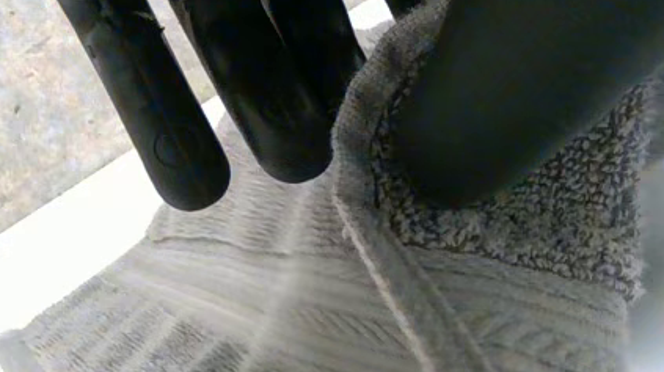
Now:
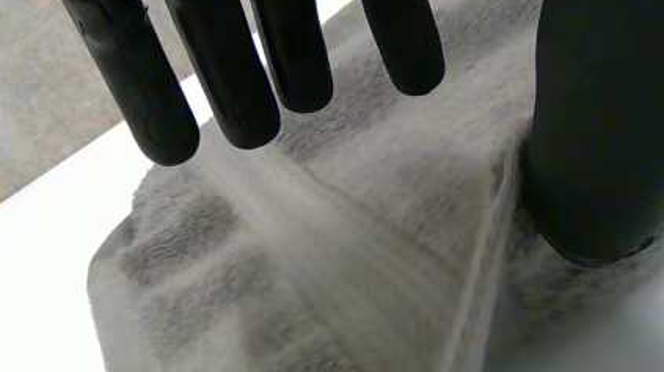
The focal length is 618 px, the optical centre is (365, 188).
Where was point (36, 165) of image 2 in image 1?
out of view
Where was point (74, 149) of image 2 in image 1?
out of view
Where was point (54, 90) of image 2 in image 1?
out of view
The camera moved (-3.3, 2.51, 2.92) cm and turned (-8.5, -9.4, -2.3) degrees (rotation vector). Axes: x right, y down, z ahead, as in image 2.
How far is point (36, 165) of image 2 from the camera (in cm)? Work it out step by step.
Match in image 1: out of view, so can't triangulate
Estimated depth ≈ 66.2 cm
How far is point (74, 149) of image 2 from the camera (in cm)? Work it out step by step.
Match in image 1: out of view, so can't triangulate
Estimated depth ≈ 66.8 cm
